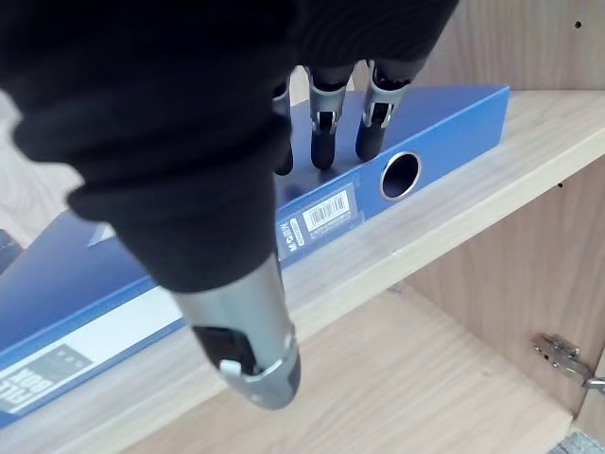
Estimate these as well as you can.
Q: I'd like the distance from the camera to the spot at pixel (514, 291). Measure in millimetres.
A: From the lens, the spot at pixel (514, 291) is about 323 millimetres away.
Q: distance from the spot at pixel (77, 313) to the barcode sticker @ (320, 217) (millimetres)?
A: The real-world distance between the spot at pixel (77, 313) and the barcode sticker @ (320, 217) is approximately 122 millimetres.
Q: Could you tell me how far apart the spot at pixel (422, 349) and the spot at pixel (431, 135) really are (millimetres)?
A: The distance separating the spot at pixel (422, 349) and the spot at pixel (431, 135) is roughly 359 millimetres.
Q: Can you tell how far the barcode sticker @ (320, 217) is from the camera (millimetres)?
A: The distance between the lens and the barcode sticker @ (320, 217) is 155 millimetres.
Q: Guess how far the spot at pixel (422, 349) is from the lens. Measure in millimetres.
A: By my estimate, the spot at pixel (422, 349) is 415 millimetres from the camera.
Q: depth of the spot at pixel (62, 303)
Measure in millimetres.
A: The spot at pixel (62, 303) has a depth from the camera of 136 millimetres.
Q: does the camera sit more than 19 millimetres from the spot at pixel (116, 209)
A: yes
